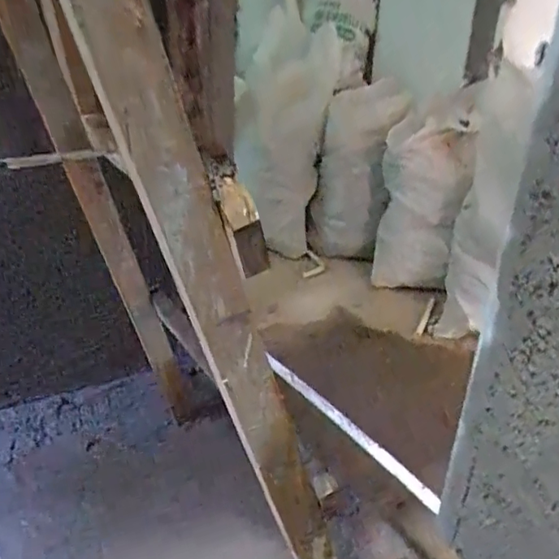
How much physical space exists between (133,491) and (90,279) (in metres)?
0.435

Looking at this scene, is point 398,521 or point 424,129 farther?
point 424,129

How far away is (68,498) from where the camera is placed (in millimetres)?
1079

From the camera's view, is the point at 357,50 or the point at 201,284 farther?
the point at 357,50

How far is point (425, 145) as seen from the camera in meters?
1.484

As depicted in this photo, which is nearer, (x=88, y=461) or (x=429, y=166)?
(x=88, y=461)

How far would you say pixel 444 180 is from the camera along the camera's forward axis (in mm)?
1470

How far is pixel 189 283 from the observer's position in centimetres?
46.6

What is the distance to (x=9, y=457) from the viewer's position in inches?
44.15

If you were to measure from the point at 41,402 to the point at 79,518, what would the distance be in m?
0.286

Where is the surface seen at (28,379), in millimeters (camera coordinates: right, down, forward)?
(-540, 214, 1198)

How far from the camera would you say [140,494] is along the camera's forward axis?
3.654 ft

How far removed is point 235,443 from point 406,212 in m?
0.785

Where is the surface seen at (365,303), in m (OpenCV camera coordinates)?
(0.242, 0.068, 1.575)

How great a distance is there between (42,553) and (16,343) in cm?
41.4

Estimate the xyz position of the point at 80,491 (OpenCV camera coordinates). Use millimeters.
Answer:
(-391, 417, 1099)

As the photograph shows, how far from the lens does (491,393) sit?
52.2 cm

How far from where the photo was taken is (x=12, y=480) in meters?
1.093

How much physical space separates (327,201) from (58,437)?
1.126m

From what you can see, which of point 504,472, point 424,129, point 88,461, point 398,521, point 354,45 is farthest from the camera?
point 354,45

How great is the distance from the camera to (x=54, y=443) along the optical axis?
1.166 metres

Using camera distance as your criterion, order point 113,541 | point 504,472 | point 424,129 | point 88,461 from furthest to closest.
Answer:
point 424,129, point 88,461, point 113,541, point 504,472

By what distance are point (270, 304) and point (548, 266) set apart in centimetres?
105.4
